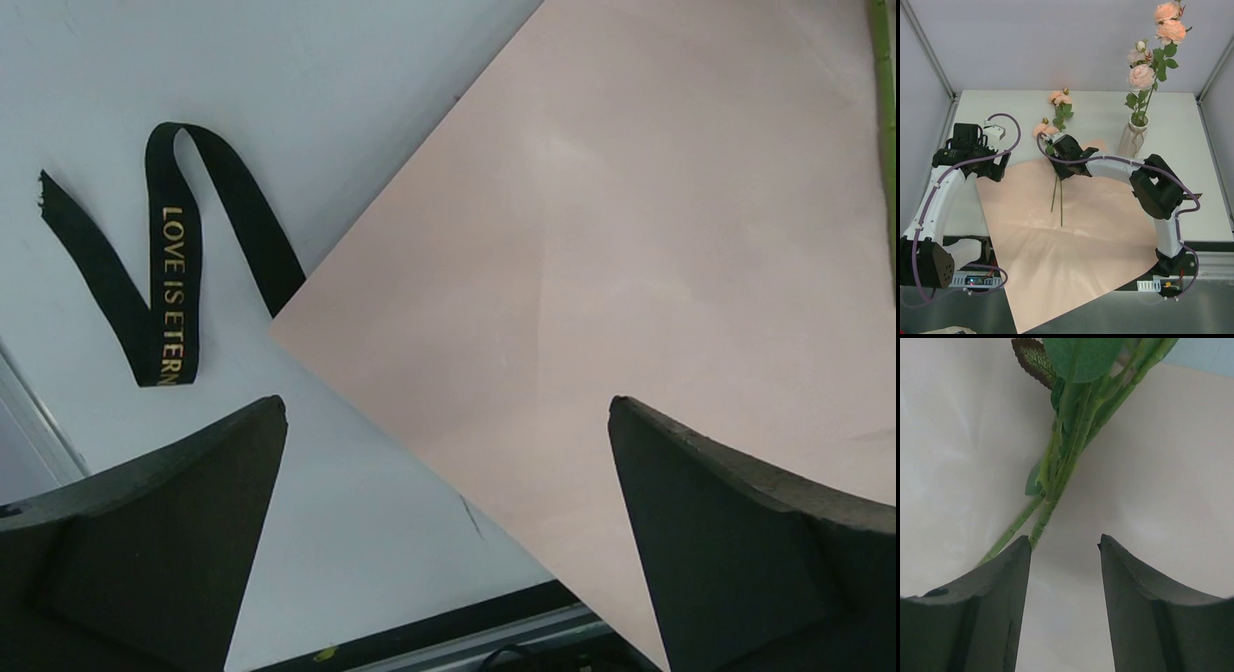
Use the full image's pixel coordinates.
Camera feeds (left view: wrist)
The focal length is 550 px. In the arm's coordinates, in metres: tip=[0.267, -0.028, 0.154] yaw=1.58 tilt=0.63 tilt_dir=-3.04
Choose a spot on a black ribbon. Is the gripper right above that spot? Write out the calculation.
Black ribbon: at (169, 266)
Spot straight below the gripper: (468, 308)
Gap right in the picture ≈ -0.155 m
Gap up in the picture ≈ 0.021 m
Picture right, in the arm's axes = (cos(yaw), sin(yaw)) = (cos(1.58), sin(1.58)) = (-0.009, 1.000)
Picture up, in the arm's axes = (-sin(yaw), cos(yaw)) = (-1.000, -0.009)
Move = gap right * picture right + gap up * picture up = -0.155 * (-0.009, 1.000) + 0.021 * (-1.000, -0.009) = (-0.020, -0.155) m
Goal = tip + move = (0.267, -0.028) + (-0.020, -0.155) = (0.247, -0.183) m
Distance to move = sqrt((-0.020)^2 + (-0.155)^2) = 0.156 m
Lined up (within 0.02 m)? 0.156 >= 0.02, so no
